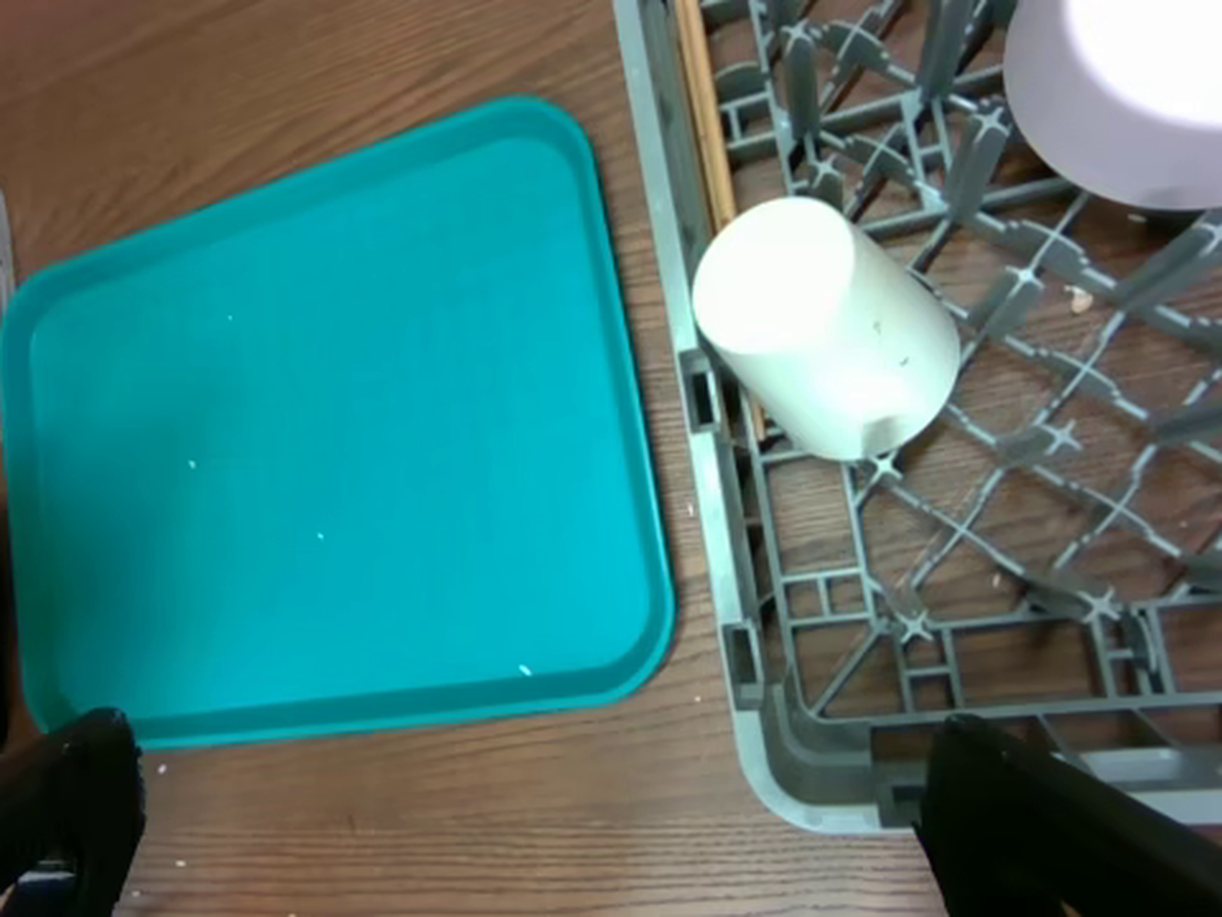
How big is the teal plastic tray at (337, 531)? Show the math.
True span ~ 30.3 cm
Opposite edges: (269, 184), (363, 729)
Span in the image = sqrt((363 - 269)**2 + (729 - 184)**2) = 553 px
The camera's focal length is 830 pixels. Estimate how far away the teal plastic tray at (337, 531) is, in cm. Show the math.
Distance from the camera = focal length * true span / span in the image = 830 * 30.3 / 553 = 45.5 cm
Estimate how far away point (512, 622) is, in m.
0.411
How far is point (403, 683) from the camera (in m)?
0.430
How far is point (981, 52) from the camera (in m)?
0.350
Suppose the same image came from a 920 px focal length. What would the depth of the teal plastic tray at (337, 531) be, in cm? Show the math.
Distance from the camera = focal length * true span / span in the image = 920 * 30.3 / 553 = 50.4 cm
